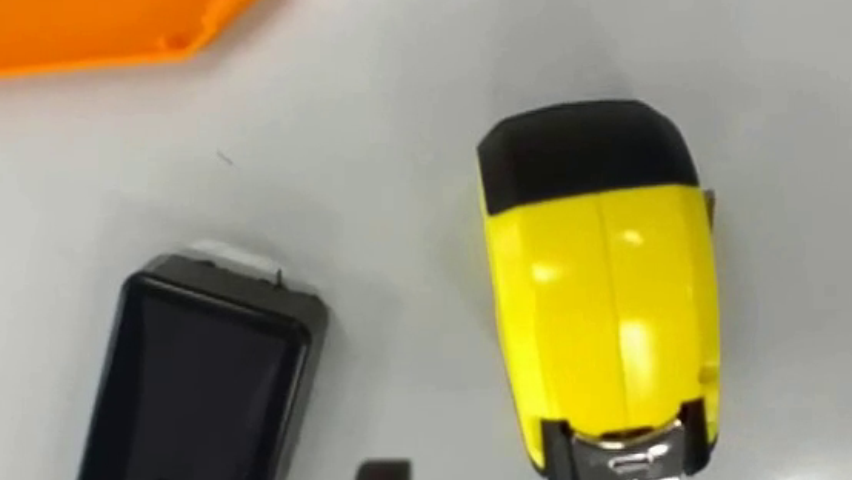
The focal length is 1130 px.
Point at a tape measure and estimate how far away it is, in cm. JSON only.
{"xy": [605, 297], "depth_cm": 22.4}
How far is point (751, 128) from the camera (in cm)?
29.3
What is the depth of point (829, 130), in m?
0.293
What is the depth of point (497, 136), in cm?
25.3
